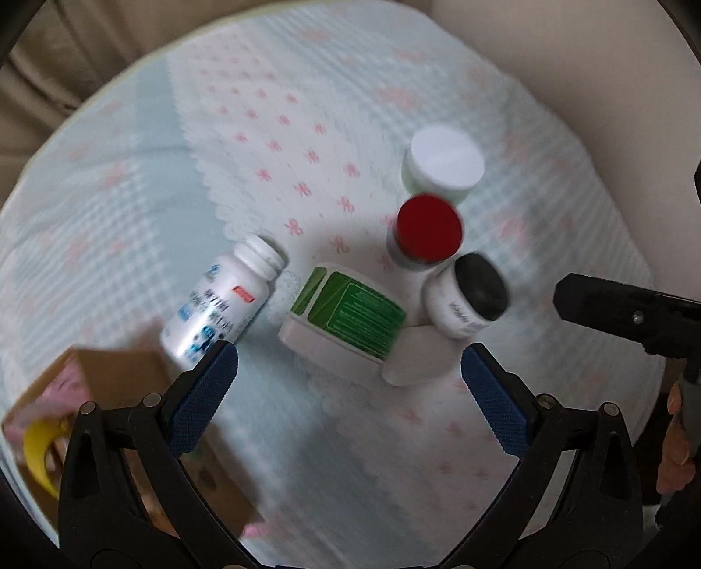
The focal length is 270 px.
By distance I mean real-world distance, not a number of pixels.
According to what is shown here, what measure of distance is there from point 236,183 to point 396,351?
196 mm

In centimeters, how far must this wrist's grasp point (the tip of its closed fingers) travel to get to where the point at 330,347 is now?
1.5

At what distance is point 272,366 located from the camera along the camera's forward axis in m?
0.182

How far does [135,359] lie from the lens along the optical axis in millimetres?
154

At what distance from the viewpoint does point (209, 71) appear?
0.260 m

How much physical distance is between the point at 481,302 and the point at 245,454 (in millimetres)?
203

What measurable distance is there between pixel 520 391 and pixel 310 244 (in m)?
0.176

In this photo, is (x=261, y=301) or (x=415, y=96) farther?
(x=415, y=96)

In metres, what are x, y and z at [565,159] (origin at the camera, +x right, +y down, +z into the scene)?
(0.299, -0.154, 0.257)

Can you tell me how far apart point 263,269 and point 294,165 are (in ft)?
0.344

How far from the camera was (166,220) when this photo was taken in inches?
8.14

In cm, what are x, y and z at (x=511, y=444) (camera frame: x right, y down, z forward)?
(5.1, 5.5, 6.0)

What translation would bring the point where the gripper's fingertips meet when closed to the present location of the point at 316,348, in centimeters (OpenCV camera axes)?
(-1.7, 0.7, 0.9)

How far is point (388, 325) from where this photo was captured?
6.00 inches

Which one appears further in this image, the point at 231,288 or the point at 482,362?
the point at 231,288

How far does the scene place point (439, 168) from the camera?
0.623ft

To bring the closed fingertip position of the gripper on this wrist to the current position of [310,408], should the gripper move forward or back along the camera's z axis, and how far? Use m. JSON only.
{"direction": "forward", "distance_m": 0.043}

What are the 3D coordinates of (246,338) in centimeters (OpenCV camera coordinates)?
(-7.7, 5.1, 18.7)

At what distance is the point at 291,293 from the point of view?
0.198m

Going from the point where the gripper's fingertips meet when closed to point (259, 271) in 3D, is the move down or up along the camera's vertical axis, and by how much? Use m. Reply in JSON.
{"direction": "up", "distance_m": 0.035}

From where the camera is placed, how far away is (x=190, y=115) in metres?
0.239

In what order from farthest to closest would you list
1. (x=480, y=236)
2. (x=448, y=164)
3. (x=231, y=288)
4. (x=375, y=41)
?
1. (x=375, y=41)
2. (x=480, y=236)
3. (x=448, y=164)
4. (x=231, y=288)

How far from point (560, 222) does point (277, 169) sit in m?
0.303

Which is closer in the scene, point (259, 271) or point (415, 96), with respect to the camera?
point (259, 271)

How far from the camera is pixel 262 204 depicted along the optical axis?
216mm

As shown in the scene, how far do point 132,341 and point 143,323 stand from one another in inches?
0.87

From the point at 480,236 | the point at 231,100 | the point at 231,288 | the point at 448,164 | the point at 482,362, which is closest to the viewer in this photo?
the point at 482,362
